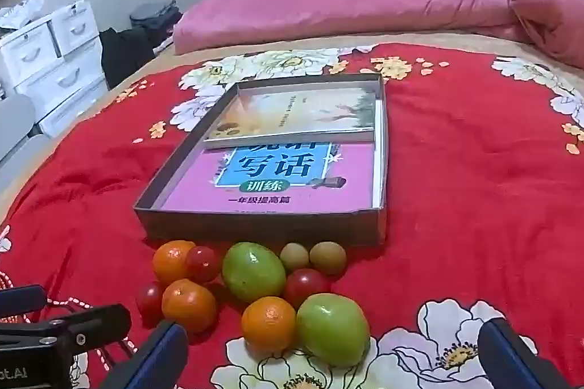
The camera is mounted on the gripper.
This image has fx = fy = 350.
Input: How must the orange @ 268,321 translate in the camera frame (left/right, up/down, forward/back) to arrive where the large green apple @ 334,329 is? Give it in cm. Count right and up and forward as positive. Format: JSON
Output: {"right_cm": 4.1, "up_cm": 0.0, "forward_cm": -1.2}
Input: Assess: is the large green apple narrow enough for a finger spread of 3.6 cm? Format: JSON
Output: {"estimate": false}
